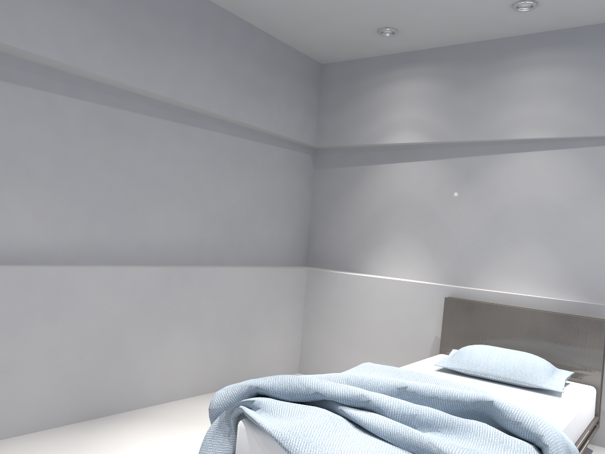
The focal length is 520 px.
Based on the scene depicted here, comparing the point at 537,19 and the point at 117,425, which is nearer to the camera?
the point at 117,425

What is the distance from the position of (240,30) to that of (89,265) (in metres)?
2.01

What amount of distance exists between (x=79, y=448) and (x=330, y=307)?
2.23 m

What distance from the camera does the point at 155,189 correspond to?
138 inches

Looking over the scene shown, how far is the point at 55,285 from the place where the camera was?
2.88 m

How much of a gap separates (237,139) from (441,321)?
2.08m

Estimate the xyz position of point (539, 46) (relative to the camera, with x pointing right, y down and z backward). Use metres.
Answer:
(1.67, -1.27, -3.69)

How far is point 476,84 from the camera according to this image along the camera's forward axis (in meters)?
3.93

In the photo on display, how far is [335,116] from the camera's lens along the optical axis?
4.65 m

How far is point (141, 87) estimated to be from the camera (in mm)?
3213

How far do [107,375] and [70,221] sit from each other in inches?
37.4

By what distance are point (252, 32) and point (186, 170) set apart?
47.1 inches

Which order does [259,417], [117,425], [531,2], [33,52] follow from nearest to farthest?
[259,417], [33,52], [117,425], [531,2]

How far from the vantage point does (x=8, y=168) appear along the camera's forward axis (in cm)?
276

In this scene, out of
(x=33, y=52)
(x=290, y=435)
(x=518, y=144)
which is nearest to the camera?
(x=290, y=435)

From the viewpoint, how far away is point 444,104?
4072 mm

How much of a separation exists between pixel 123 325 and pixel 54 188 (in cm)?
91

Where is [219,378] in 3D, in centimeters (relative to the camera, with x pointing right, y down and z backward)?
(-61, 110, -383)

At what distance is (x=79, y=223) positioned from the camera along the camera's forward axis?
309cm

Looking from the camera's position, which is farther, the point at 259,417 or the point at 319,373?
the point at 319,373

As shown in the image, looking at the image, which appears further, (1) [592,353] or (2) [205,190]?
(2) [205,190]

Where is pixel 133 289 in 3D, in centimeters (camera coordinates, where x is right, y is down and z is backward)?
(-105, 39, -325)

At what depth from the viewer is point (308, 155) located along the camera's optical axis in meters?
4.82
